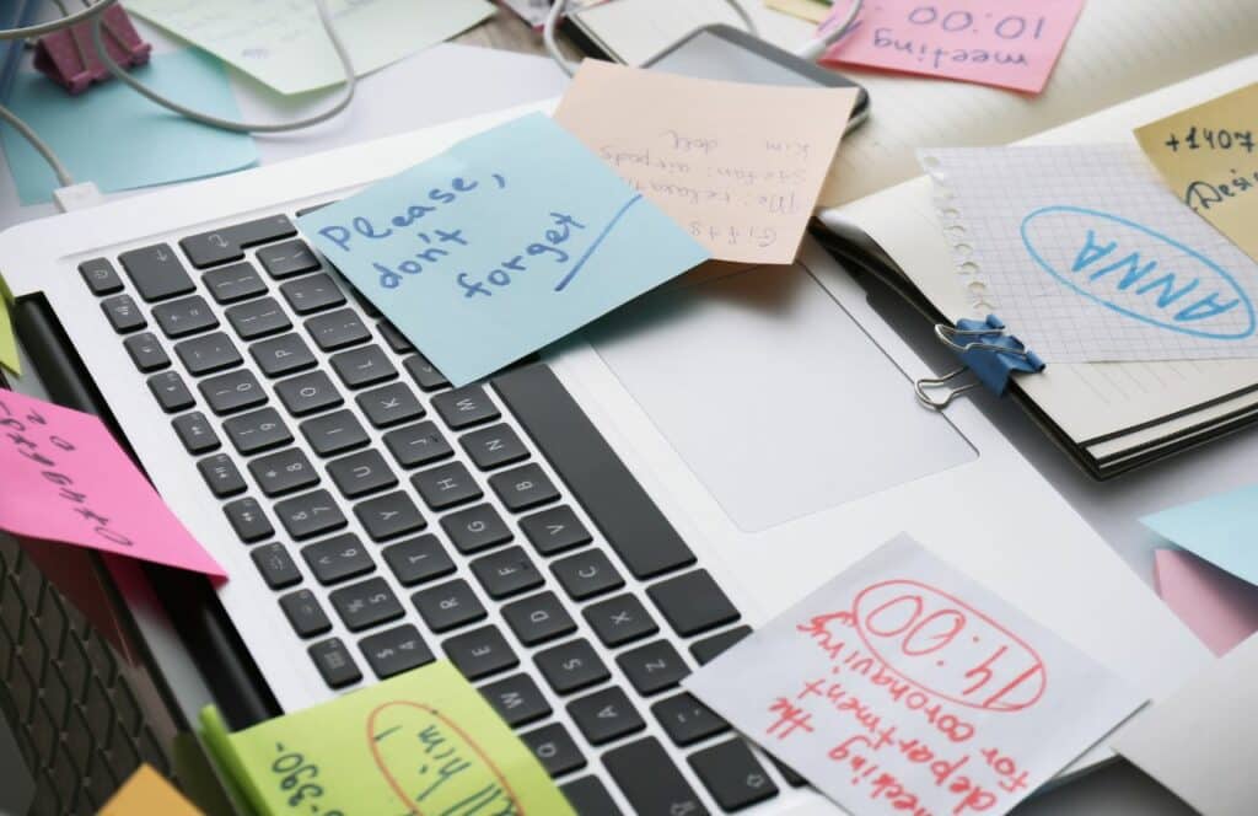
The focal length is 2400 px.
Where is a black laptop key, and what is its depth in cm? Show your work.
Position in the image: (593, 472)
Endpoints: (514, 371), (670, 570)
Apparent size = √((670 − 514)² + (570 − 371)²) = 253 px
Real size ≈ 7.0 cm
Distance = focal length × real size / apparent size = 2400 × 7.0 / 253 = 66.4 cm
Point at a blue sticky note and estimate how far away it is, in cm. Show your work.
Position in the image: (499, 246)
Endpoints: (328, 257), (683, 231)
Apparent size = √((683 − 328)² + (257 − 231)²) = 356 px
Real size ≈ 10.9 cm
Distance = focal length × real size / apparent size = 2400 × 10.9 / 356 = 73.5 cm
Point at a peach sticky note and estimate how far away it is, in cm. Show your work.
Position in the image: (714, 150)
Endpoints: (563, 100), (820, 188)
Apparent size = √((820 − 563)² + (188 − 100)²) = 272 px
Real size ≈ 8.8 cm
Distance = focal length × real size / apparent size = 2400 × 8.8 / 272 = 77.6 cm
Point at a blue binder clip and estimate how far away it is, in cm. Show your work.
Position in the image: (979, 359)
Endpoints: (913, 386), (1022, 343)
Apparent size = √((1022 − 913)² + (386 − 343)²) = 117 px
Real size ≈ 3.5 cm
Distance = focal length × real size / apparent size = 2400 × 3.5 / 117 = 71.8 cm
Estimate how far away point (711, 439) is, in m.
0.684
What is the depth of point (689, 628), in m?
0.631
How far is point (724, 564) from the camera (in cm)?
65.0
